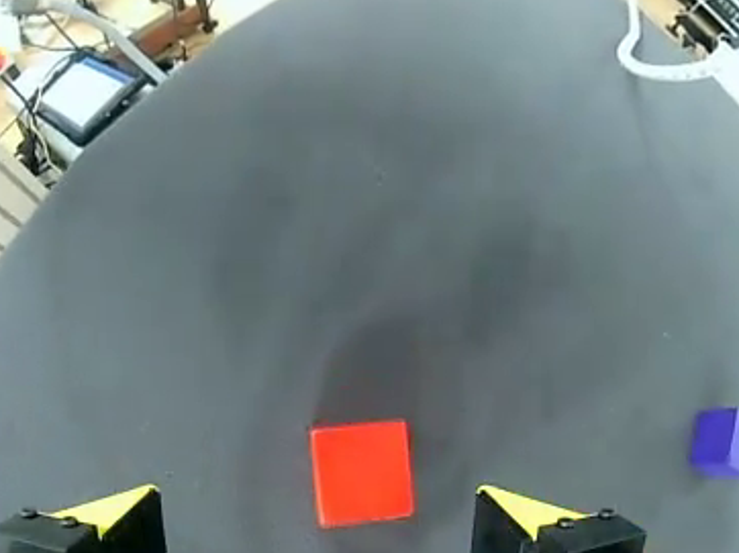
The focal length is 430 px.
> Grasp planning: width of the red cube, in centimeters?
About 3.0cm.
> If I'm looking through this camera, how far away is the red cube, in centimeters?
Somewhere near 12.6cm.
